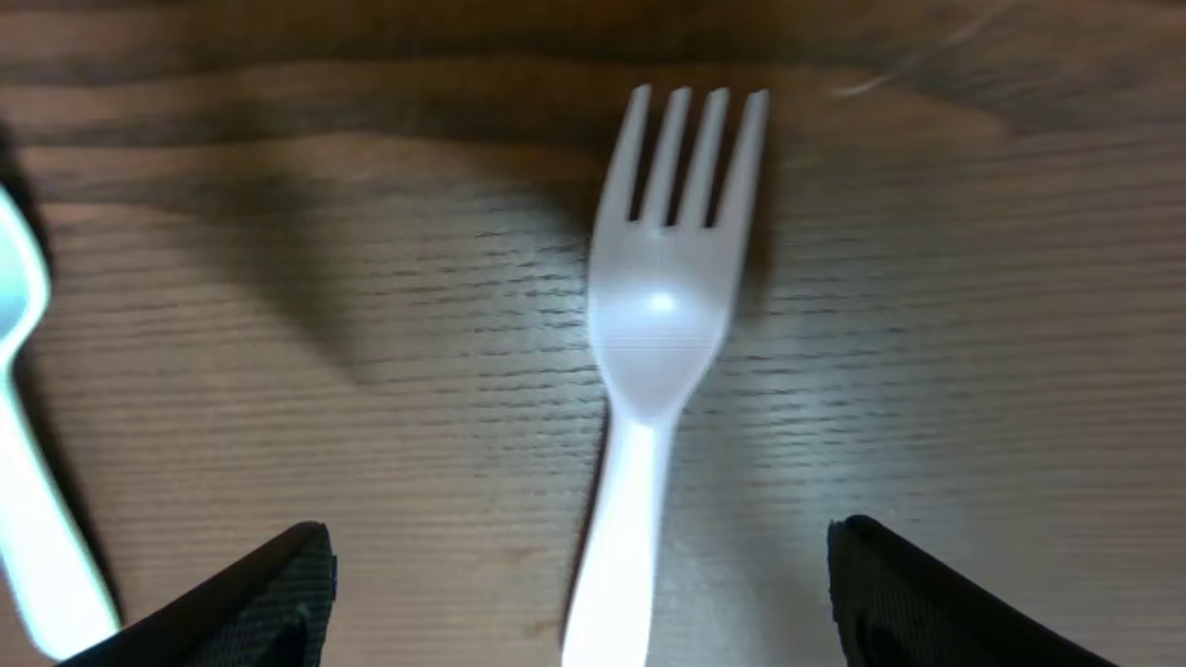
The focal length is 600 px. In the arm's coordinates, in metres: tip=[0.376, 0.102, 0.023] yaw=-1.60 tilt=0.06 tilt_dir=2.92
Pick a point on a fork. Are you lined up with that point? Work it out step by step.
Fork: at (664, 269)
Spot straight below the gripper: (594, 415)
Error right in the image ≈ 0.012 m
Error up in the image ≈ 0.033 m
Image right, in the arm's axes = (cos(yaw), sin(yaw)) = (cos(-1.60), sin(-1.60)) = (-0.029, -1.000)
Image up, in the arm's axes = (-sin(yaw), cos(yaw)) = (1.000, -0.029)
Move = error right × image right + error up × image up = 0.012 × (-0.029, -1.000) + 0.033 × (1.000, -0.029) = (0.033, -0.013) m
Goal = tip + move = (0.376, 0.102) + (0.033, -0.013) = (0.409, 0.089) m
Length of the move = √(0.033² + (-0.013)²) = 0.035 m
Lined up (within 0.02 m)? 0.035 ≥ 0.02, so no
